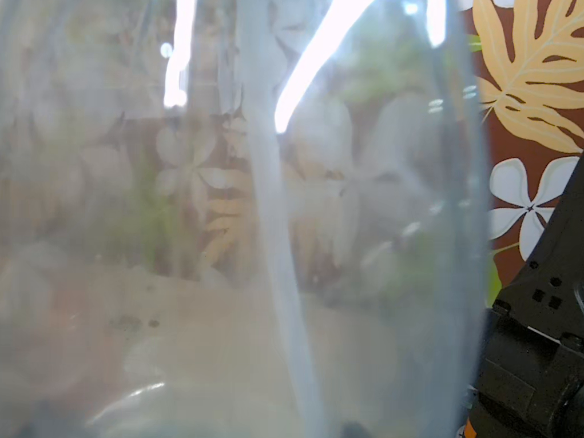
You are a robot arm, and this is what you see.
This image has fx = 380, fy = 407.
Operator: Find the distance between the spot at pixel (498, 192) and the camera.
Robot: ~0.645 m
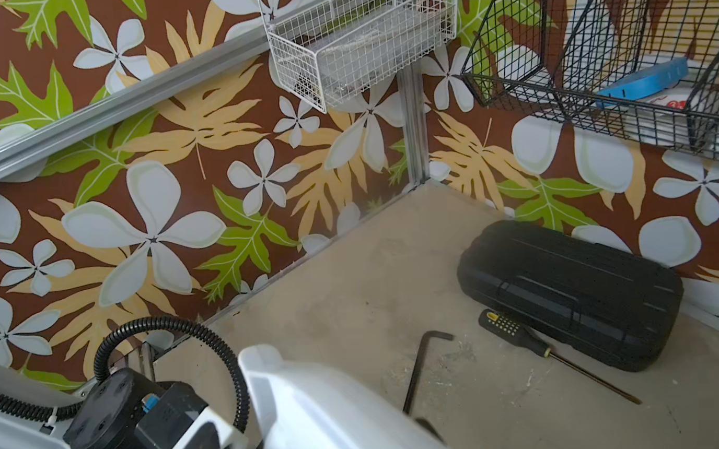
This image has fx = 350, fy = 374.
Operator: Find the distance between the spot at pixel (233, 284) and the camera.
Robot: ~0.738 m
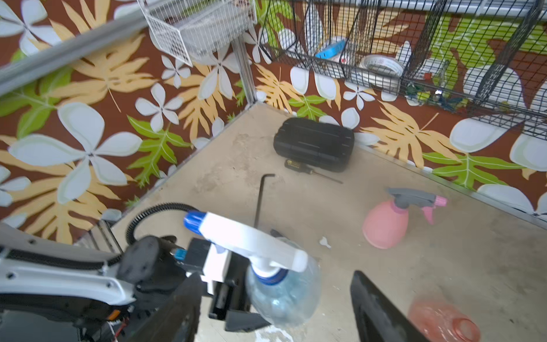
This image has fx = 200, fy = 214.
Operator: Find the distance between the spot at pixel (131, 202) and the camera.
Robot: ~0.714 m
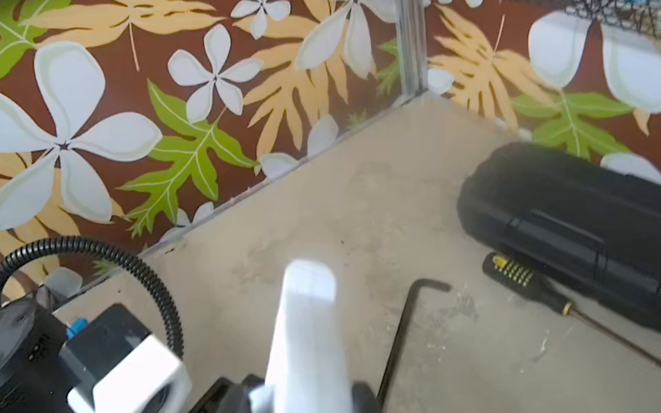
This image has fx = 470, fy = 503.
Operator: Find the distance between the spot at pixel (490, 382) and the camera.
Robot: ~0.509 m
